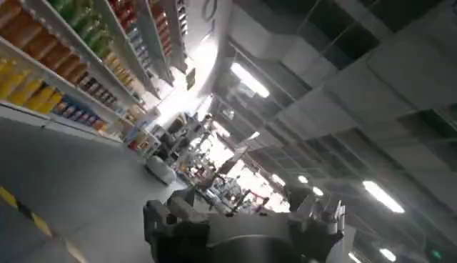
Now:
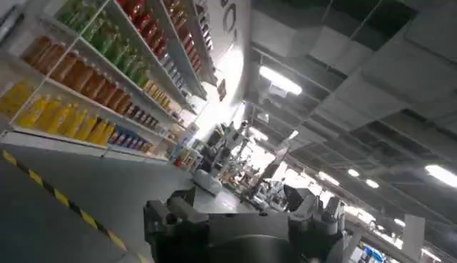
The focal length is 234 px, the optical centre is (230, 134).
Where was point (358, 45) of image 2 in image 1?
[326, 61]
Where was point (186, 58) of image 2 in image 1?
[157, 38]
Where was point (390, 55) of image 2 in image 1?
[352, 76]
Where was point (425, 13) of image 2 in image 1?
[385, 44]
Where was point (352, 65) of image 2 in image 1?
[317, 79]
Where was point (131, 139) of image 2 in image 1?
[81, 113]
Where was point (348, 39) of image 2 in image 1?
[318, 54]
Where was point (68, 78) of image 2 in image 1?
[7, 30]
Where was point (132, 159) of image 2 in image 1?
[80, 134]
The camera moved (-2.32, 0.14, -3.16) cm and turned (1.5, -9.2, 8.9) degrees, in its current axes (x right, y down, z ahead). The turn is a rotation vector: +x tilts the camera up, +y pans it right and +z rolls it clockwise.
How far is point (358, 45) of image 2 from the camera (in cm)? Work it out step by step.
In image 1: (326, 61)
Lens distortion: small
With the camera's turn undone = (326, 61) rotated by (-1.5, 9.2, -8.9) degrees = (359, 44)
Shift in x = 359 - 358 = 1 px, too small to triangulate
Depth by eye ~ 405.9 cm
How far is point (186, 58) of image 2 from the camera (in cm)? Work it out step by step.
In image 1: (157, 38)
Lens distortion: small
With the camera's turn undone = (157, 38) rotated by (-1.5, 9.2, -8.9) degrees = (184, 58)
Shift in x = 184 - 186 = -2 px, too small to triangulate
Depth by eye ~ 264.2 cm
